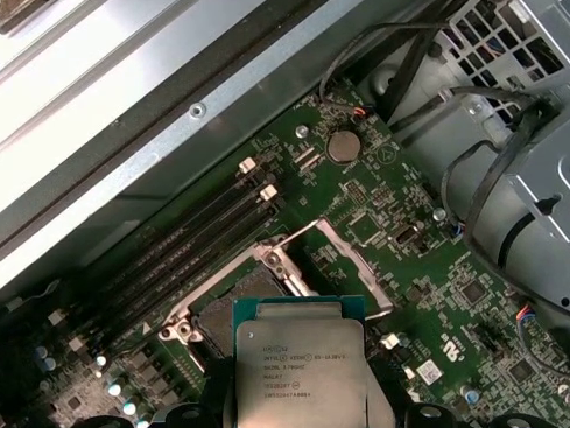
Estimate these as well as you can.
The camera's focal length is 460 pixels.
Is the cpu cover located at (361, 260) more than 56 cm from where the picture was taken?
No

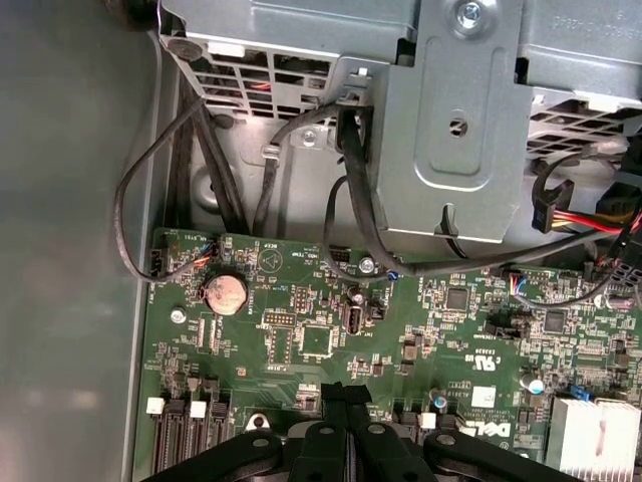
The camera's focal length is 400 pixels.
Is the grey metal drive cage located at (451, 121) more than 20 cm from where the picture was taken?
No

